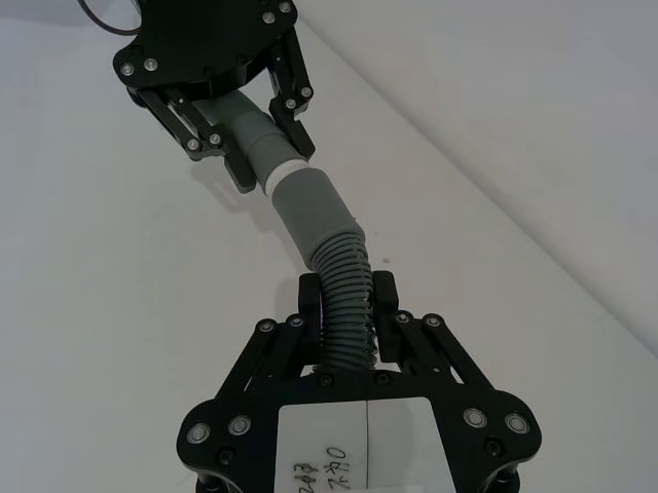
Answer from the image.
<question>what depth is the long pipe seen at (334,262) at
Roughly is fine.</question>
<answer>16 centimetres or so.</answer>
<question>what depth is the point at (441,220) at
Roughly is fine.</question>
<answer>34 centimetres or so.</answer>
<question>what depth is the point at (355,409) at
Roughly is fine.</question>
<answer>11 centimetres or so.</answer>
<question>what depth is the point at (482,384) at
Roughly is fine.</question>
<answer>13 centimetres or so.</answer>
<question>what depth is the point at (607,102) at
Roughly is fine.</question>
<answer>29 centimetres or so.</answer>
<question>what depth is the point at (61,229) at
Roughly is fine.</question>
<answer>27 centimetres or so.</answer>
